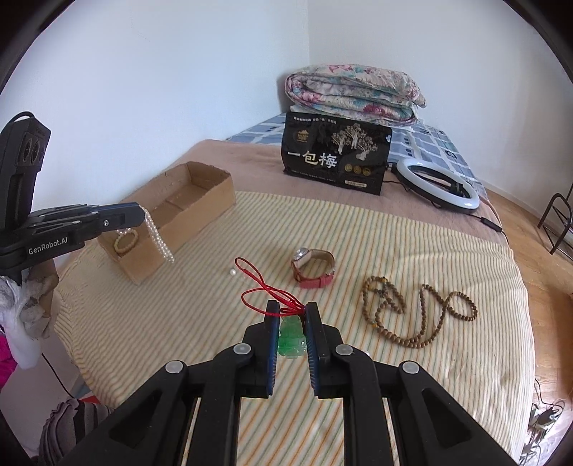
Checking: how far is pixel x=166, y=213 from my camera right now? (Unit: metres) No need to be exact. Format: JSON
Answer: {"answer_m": 0.41}
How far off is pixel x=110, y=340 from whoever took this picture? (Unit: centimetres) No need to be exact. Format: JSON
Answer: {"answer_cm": 22}
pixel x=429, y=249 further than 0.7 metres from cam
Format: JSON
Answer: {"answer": false}
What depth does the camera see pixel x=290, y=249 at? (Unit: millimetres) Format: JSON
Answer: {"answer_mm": 336}
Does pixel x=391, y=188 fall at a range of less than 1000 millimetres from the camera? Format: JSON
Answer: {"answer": true}
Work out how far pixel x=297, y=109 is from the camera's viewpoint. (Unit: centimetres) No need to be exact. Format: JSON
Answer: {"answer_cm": 107}
